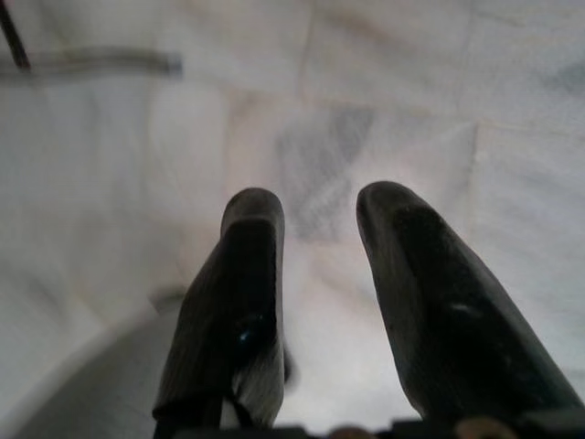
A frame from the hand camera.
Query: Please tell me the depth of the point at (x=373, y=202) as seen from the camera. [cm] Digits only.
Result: 8.9
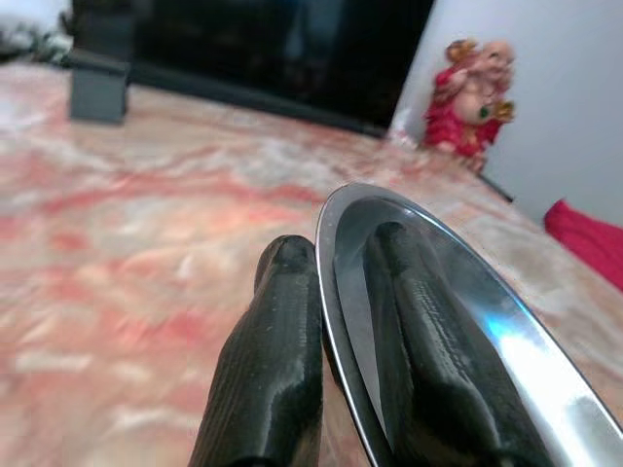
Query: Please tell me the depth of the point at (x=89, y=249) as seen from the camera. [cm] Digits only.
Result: 30.6
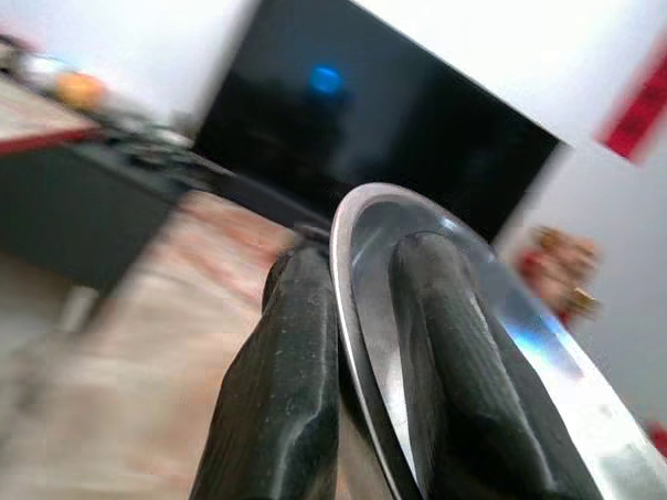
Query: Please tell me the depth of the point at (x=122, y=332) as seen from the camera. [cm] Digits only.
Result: 33.7
